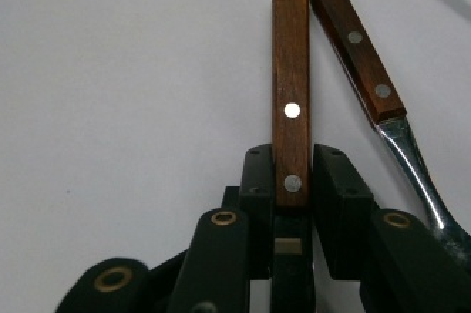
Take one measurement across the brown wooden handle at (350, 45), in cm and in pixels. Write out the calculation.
Actual span ~ 1.3 cm
Edge pixels: (337, 52), (367, 37)
Span in the image = sqrt((367 - 337)**2 + (52 - 37)**2) = 34 px
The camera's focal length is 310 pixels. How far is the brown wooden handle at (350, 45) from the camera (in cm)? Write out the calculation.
Depth = focal length * actual span / span in the image = 310 * 1.3 / 34 = 11.9 cm
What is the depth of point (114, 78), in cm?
13.1
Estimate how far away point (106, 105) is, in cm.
12.6
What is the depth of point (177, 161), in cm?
11.6
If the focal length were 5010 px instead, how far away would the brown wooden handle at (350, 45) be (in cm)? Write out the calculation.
Depth = focal length * actual span / span in the image = 5010 * 1.3 / 34 = 191.6 cm
